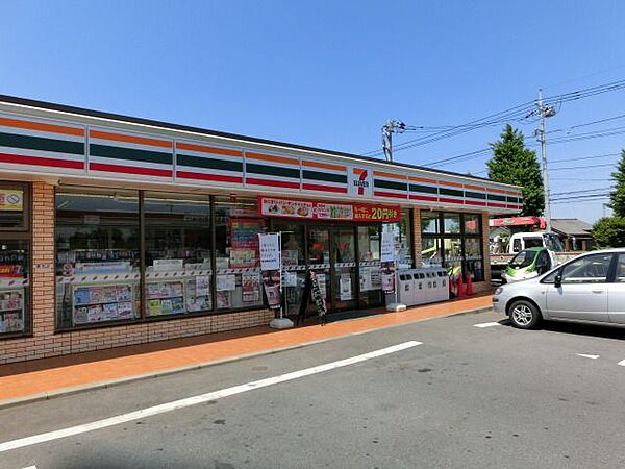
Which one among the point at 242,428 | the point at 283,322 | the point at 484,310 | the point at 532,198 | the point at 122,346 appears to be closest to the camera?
the point at 242,428

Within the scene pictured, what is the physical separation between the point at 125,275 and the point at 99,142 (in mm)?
2675

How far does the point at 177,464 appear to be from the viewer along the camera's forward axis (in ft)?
13.3

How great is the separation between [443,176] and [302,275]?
6.06m

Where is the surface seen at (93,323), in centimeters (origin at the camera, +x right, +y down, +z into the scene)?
(-410, 166, 895)

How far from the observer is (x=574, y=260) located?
9.41 metres

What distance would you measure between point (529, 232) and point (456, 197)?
10452mm

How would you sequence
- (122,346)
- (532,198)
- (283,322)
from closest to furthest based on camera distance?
1. (122,346)
2. (283,322)
3. (532,198)

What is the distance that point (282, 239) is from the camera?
1175 centimetres

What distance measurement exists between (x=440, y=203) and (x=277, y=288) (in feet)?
21.8

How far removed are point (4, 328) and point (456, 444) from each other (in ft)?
24.5

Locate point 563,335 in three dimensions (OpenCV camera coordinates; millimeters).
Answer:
(4903, 1967, 9375)

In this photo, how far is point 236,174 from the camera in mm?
9883

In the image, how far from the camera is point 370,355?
8.07 m

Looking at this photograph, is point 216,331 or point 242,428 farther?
point 216,331

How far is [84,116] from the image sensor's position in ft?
26.0

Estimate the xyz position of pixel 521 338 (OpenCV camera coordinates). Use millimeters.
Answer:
(3996, 1983, 9164)

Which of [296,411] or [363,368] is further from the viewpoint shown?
[363,368]

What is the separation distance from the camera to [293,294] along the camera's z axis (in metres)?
11.9

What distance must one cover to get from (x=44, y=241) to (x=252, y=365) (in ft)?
13.7

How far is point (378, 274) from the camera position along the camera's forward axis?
13.9m

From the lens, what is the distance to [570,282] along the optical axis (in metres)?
9.29
